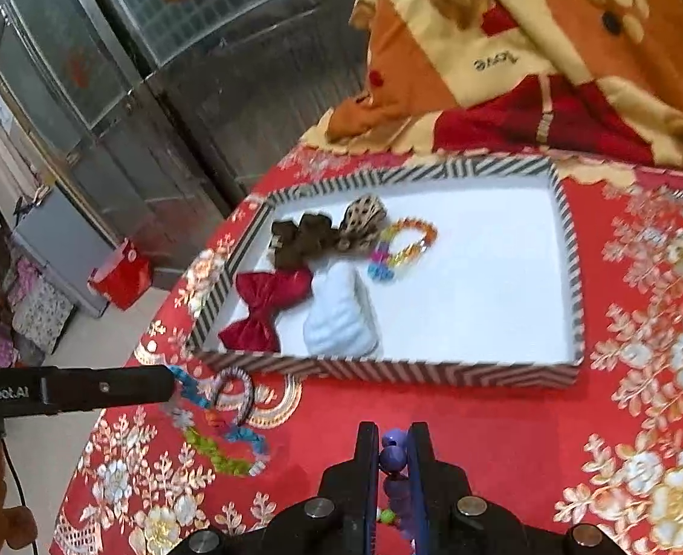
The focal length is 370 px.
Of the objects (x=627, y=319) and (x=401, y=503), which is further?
(x=627, y=319)

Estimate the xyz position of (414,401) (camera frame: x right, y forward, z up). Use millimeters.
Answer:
(51, 245, -86)

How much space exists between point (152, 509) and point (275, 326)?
21.5cm

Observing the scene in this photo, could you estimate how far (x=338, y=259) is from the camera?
0.371m

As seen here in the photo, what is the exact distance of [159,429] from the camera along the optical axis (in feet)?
1.068

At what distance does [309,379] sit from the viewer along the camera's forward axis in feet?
0.957

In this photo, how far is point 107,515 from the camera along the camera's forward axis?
0.913ft

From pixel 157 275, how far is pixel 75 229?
81.0 cm

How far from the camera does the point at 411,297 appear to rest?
12.00 inches

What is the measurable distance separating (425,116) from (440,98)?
0.044 meters

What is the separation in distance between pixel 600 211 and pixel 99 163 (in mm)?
2122

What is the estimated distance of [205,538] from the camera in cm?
6.0

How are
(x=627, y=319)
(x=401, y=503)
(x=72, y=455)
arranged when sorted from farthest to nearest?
(x=72, y=455) → (x=627, y=319) → (x=401, y=503)

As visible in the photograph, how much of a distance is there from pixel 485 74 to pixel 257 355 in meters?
0.451

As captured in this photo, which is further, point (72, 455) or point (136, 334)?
point (136, 334)

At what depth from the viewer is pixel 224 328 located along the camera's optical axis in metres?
0.372

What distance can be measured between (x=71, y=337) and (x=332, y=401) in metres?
3.280

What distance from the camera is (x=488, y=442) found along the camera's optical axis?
205 mm

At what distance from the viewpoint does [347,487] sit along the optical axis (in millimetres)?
80

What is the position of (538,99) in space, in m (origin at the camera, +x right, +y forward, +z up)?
(0.245, 0.402, 0.247)

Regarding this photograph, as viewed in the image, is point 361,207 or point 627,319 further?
point 361,207

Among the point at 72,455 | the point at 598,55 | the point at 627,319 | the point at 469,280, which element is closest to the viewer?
the point at 627,319

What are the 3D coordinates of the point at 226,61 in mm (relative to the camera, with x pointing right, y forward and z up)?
(-318, 851, 590)
